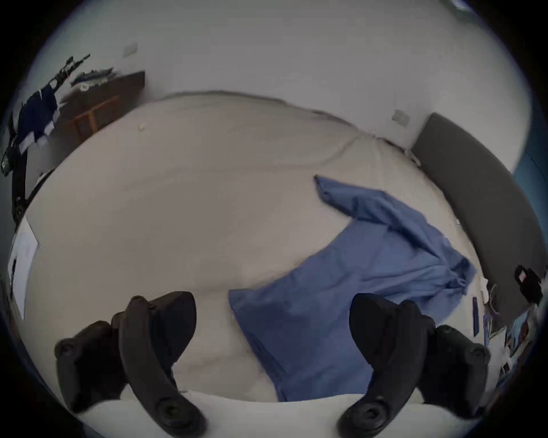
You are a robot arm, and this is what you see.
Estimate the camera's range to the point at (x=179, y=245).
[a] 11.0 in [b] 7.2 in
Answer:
[b] 7.2 in
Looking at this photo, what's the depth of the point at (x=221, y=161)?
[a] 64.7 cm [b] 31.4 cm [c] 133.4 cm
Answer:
[b] 31.4 cm
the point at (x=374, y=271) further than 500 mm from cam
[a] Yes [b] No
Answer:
[b] No
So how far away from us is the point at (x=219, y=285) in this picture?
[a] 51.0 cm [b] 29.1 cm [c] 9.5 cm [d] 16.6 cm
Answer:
[d] 16.6 cm
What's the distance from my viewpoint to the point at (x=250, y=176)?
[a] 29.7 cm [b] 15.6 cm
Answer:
[a] 29.7 cm
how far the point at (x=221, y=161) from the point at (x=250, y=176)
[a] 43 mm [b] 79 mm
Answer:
[b] 79 mm
